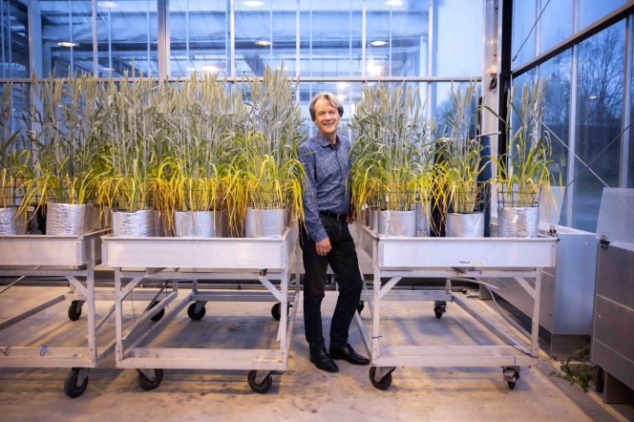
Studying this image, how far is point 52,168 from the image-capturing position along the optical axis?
2.53 metres

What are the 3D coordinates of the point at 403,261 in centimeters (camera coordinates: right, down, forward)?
(43, 25, 238)

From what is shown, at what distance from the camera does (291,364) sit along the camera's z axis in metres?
2.96

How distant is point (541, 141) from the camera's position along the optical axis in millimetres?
2503

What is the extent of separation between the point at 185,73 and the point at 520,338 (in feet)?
14.1

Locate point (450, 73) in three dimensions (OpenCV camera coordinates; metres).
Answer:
(1.44, -1.49, 5.13)

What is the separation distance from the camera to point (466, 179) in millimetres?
2551

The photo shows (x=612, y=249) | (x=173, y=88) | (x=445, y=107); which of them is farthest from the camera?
(x=445, y=107)

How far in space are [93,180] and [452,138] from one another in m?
1.97

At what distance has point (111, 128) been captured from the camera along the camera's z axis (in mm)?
2546

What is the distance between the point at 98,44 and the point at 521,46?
4.47 m

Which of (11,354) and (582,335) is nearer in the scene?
(11,354)

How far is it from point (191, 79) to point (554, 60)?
3.21 m

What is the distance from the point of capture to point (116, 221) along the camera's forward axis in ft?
7.71

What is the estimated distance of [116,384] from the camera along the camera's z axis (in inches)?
104

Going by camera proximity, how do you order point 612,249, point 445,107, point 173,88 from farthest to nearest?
point 445,107, point 173,88, point 612,249

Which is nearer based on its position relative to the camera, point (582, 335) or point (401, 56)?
point (582, 335)

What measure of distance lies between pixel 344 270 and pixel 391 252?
0.58 meters

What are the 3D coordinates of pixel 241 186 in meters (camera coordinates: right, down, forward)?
(-0.39, -0.13, 2.45)

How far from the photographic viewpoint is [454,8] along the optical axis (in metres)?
5.07

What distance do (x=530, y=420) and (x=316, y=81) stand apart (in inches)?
154

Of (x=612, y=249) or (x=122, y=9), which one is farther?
(x=122, y=9)

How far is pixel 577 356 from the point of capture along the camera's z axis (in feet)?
10.1
